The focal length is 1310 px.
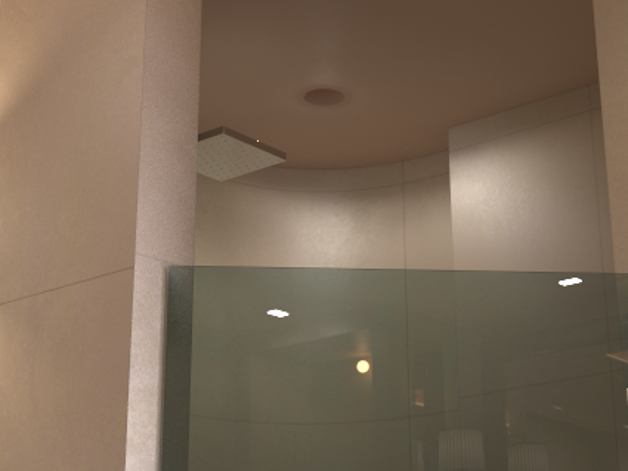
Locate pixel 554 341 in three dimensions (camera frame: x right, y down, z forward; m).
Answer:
(1.06, 0.47, 5.73)

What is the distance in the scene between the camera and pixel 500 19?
2.77m

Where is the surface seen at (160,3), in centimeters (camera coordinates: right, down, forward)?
(-25, -38, 218)

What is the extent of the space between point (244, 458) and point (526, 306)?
55.4 inches

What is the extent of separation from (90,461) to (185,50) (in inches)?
27.0

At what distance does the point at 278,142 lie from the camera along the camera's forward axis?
3.42m

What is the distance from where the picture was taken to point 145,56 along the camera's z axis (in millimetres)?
2129

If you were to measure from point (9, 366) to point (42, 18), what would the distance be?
2.01 feet

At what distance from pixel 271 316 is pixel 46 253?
3619 millimetres

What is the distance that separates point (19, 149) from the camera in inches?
89.7

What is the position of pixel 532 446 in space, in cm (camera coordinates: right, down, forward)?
(93, 90, 554)

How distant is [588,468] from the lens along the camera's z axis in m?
5.49

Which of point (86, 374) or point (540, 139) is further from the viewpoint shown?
point (540, 139)

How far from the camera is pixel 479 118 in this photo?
3.27 metres

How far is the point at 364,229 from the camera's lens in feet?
11.6

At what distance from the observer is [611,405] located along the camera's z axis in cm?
560

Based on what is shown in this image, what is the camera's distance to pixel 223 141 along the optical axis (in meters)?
2.70

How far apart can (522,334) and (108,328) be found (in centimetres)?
394

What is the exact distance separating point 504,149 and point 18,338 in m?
1.45

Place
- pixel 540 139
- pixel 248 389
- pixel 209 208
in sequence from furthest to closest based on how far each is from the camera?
pixel 248 389 → pixel 209 208 → pixel 540 139

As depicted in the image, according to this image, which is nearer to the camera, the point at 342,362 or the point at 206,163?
the point at 206,163

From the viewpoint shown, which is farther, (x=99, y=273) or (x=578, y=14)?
(x=578, y=14)

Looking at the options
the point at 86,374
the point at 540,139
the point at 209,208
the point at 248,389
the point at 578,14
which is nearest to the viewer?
the point at 86,374
